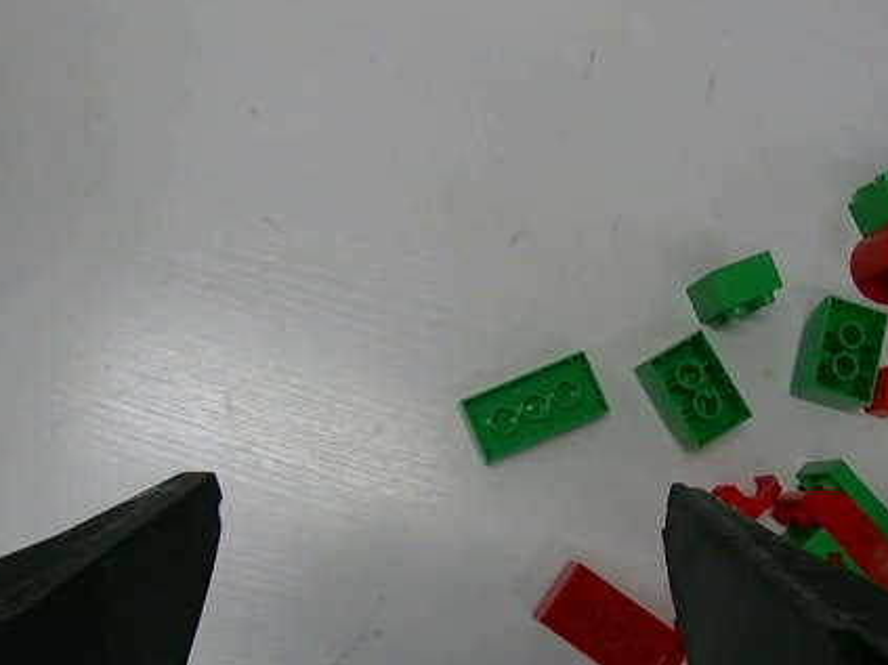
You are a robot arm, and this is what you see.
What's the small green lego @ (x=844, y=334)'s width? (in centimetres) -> Around 3.8 centimetres.
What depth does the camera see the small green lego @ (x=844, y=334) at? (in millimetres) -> Around 402 millimetres.
